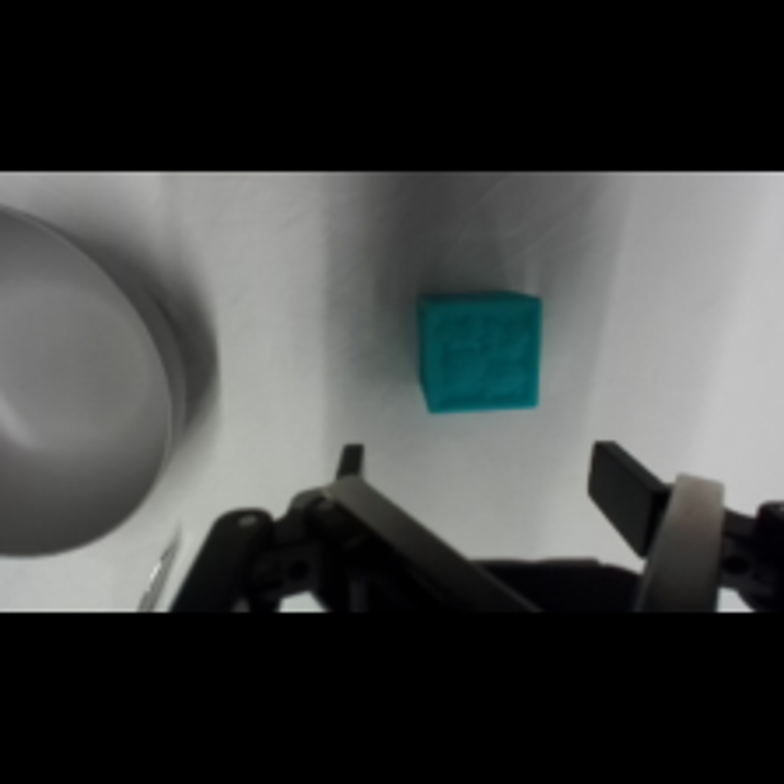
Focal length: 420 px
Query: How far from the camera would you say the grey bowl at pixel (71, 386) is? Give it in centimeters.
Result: about 25.2 centimeters
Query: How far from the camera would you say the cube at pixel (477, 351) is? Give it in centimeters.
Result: about 20.2 centimeters
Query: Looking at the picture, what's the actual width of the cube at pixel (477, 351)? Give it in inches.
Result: about 2.2 inches
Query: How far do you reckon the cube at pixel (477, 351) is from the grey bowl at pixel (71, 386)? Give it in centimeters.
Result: about 23.8 centimeters
